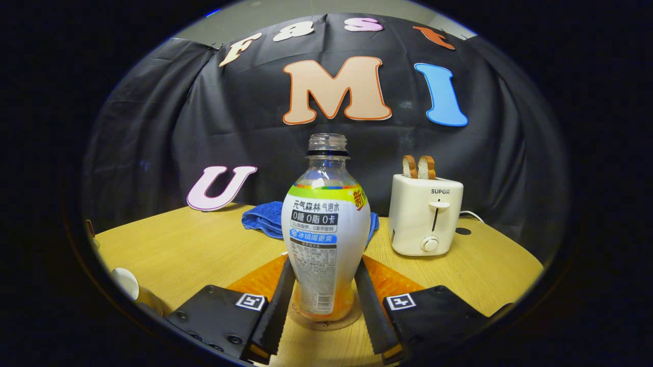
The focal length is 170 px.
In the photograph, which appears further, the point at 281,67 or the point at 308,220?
the point at 281,67

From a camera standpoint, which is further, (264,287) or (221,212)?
(221,212)

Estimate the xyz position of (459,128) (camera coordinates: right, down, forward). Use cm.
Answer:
(50.9, -26.0, 43.4)

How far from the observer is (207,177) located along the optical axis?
593mm

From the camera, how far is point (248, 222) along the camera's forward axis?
407 mm

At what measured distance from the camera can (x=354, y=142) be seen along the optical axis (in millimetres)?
511

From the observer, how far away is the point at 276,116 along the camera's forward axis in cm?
55.0

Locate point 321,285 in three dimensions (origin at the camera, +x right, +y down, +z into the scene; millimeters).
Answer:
(-5, 85, 104)

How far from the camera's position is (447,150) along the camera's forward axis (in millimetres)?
465

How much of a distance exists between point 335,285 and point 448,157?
60.8cm

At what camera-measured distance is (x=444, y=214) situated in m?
0.23

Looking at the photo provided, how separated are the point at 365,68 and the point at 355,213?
0.63m

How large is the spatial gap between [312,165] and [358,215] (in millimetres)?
50

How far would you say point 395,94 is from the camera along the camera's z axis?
17.56 inches

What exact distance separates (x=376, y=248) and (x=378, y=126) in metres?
0.42

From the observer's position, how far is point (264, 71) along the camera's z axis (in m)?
0.51

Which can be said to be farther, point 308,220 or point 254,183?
point 254,183

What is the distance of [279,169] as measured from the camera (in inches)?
23.42

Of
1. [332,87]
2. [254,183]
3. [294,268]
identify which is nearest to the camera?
[294,268]

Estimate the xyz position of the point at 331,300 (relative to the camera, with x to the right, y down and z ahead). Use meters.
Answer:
(0.004, 0.114, 0.111)

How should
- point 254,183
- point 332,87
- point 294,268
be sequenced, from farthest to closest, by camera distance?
point 254,183, point 332,87, point 294,268

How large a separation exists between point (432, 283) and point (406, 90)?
2.077 feet

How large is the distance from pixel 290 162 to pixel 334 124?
22.1 centimetres
